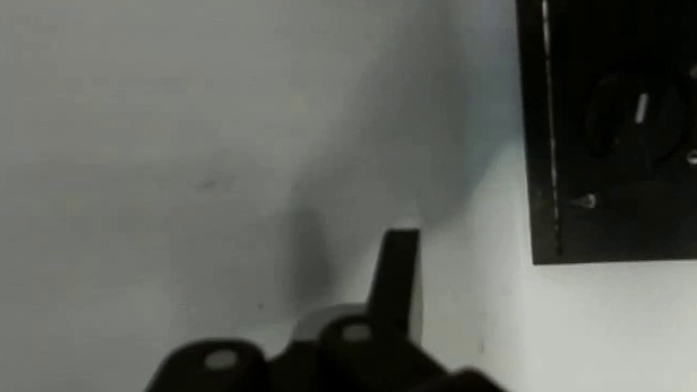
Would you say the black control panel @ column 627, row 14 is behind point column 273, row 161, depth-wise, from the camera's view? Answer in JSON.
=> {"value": true}
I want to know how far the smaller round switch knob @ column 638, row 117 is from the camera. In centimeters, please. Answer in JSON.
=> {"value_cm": 17.6}
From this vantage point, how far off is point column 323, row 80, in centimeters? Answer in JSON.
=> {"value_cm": 15.0}
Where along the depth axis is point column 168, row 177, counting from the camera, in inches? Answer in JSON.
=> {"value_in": 5.1}
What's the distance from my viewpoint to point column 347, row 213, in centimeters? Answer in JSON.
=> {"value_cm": 16.0}
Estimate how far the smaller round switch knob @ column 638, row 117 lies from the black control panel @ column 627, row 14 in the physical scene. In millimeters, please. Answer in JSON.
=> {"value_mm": 24}
